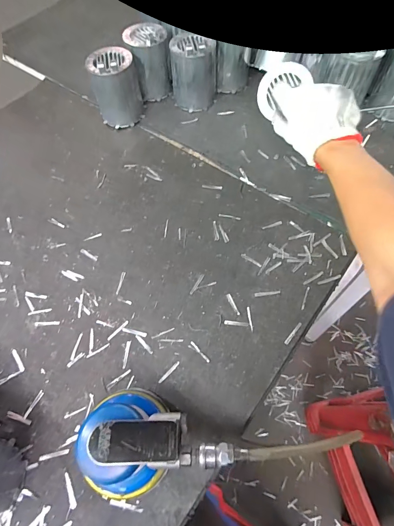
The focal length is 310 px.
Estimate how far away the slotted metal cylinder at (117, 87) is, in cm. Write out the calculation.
Edges: (104, 47), (127, 127)
Actual span ≈ 16.9 cm
Span in the image = √((127 − 104)² + (127 − 47)²) = 83 px
Distance from the camera = focal length × actual span / span in the image = 310 × 16.9 / 83 = 63.1 cm
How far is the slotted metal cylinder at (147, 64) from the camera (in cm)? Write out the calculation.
Edges: (144, 22), (151, 102)
Actual span ≈ 16.7 cm
Span in the image = √((151 − 144)² + (102 − 22)²) = 80 px
Distance from the camera = focal length × actual span / span in the image = 310 × 16.7 / 80 = 64.7 cm
